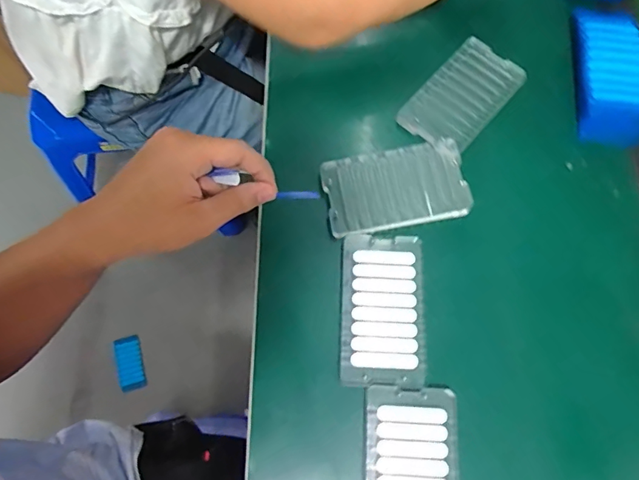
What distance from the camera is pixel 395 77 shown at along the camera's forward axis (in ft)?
1.868

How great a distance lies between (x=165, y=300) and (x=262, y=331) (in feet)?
2.596

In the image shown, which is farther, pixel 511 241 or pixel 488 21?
pixel 488 21

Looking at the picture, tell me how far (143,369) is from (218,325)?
0.193 metres

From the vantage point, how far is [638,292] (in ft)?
1.278

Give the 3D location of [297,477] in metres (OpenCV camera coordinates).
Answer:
(-0.017, 0.179, 0.357)

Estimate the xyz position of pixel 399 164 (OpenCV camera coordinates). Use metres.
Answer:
(0.071, -0.067, 0.418)

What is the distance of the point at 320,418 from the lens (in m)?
0.367

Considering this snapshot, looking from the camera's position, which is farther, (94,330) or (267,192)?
(94,330)

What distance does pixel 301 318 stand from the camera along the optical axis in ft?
1.261

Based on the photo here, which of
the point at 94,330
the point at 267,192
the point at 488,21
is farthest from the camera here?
the point at 94,330

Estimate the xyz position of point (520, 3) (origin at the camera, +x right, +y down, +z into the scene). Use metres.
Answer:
(0.232, -0.274, 0.543)

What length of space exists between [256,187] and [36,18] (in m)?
0.380

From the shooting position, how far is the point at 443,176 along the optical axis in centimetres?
41.0

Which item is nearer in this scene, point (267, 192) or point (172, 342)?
point (267, 192)

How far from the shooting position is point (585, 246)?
1.330 ft

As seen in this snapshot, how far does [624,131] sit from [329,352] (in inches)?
13.21

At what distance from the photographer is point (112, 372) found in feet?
3.542

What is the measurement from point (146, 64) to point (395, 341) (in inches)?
16.60

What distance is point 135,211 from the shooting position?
1.029 ft

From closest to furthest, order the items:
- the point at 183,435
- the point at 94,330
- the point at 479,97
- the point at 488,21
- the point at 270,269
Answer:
the point at 270,269 < the point at 479,97 < the point at 183,435 < the point at 488,21 < the point at 94,330

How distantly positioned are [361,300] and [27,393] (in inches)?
38.94

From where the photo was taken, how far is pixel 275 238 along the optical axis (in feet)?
1.354
